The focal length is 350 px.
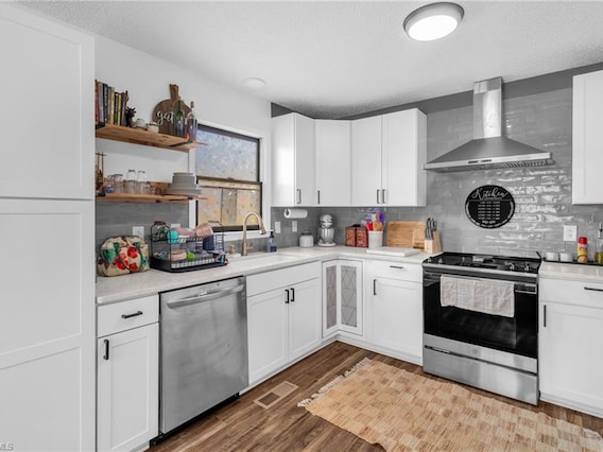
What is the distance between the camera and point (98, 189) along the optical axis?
7.06 ft

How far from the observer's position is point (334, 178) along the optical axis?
3.76 meters

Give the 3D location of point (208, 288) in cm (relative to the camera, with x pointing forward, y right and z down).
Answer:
(219, -58, 39)

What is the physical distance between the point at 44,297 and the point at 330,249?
99.9 inches

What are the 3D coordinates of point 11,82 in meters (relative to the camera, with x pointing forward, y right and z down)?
(1.48, -1.22, -0.60)

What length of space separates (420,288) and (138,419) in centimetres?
222

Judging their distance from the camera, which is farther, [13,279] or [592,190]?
[592,190]

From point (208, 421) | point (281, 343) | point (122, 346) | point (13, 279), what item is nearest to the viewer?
point (13, 279)

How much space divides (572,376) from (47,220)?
3.20m

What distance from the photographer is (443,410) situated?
2.32 metres

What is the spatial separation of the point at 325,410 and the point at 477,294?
4.50 ft

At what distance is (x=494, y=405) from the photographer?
2.36 metres

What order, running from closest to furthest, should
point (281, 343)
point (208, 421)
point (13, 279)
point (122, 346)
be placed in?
point (13, 279), point (122, 346), point (208, 421), point (281, 343)

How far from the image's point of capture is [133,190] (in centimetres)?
231

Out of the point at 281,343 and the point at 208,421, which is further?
the point at 281,343

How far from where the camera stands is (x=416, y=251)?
3.33 m

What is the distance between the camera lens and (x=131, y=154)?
2488 millimetres

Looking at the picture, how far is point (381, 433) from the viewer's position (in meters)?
2.08

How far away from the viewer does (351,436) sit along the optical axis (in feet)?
6.76

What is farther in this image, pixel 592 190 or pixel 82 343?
pixel 592 190

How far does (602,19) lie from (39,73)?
303 centimetres

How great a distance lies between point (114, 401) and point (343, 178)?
2.81 metres

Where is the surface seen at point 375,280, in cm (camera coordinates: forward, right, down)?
(319, 68, 50)
